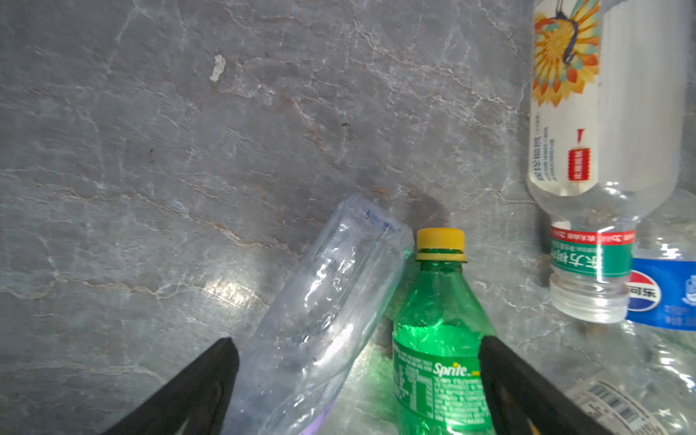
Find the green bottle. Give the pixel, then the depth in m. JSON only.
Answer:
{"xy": [440, 339], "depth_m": 0.133}

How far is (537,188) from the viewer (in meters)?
0.176

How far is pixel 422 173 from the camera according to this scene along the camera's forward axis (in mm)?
176

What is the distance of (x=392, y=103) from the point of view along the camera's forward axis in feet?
0.556

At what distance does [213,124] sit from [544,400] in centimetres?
18.6

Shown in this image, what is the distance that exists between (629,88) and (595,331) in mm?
167

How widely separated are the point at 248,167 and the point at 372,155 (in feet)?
0.266

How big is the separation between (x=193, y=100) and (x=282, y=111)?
52mm

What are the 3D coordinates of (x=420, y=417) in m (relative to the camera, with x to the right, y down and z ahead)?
(0.036, 0.101, 0.130)

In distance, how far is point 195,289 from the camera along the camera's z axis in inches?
6.01

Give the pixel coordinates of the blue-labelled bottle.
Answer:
[666, 297]

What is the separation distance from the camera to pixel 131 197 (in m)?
0.143

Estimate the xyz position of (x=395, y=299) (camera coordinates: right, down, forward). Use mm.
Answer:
(31, 57, 177)

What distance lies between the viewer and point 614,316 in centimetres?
16.0

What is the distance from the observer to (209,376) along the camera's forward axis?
8.3cm

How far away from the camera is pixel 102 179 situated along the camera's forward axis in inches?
5.52

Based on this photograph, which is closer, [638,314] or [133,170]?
[133,170]

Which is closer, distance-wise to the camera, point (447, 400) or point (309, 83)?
point (447, 400)

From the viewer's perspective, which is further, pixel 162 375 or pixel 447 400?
pixel 162 375
